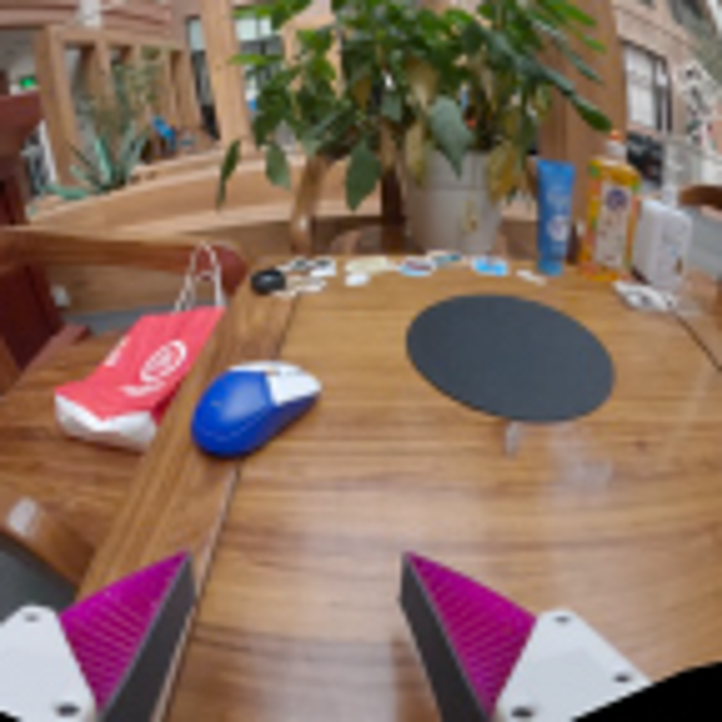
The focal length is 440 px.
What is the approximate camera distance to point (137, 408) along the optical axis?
1.744 feet

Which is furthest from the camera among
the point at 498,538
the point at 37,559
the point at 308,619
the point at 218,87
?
the point at 218,87

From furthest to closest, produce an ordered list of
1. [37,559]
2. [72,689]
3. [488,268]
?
[488,268], [37,559], [72,689]

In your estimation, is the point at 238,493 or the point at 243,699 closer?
the point at 243,699

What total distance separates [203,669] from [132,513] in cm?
12.7

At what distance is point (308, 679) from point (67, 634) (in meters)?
0.141

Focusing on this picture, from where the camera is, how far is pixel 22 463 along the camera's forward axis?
512 mm

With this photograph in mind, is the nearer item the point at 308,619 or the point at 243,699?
the point at 243,699

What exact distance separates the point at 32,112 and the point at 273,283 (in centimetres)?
133.6

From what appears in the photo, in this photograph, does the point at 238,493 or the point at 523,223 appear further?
the point at 523,223

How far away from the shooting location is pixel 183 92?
560.5cm

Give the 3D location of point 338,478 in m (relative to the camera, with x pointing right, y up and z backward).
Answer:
(-0.014, -0.079, -0.287)

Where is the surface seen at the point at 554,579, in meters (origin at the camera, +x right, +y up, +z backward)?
(0.118, -0.122, -0.216)

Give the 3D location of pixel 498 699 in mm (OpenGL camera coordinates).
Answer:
(32, -68, -67)

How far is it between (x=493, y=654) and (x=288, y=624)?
0.150 meters

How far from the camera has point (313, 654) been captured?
0.185 metres

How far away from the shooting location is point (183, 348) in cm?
64.6

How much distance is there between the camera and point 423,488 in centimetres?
27.8

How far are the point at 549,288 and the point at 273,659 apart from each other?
0.514 m

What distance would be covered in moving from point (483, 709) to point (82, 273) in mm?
2038

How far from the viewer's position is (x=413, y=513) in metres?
0.261

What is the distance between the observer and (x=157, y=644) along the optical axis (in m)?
0.092

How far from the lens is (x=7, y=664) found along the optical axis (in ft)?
0.173
